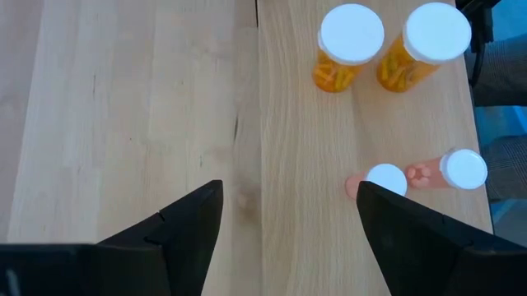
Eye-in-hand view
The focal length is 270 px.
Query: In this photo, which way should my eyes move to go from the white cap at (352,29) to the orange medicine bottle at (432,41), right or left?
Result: right
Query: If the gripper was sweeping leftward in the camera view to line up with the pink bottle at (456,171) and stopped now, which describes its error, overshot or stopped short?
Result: overshot
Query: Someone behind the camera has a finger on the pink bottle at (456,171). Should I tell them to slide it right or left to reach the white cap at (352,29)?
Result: left
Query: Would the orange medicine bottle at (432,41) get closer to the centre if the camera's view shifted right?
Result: yes
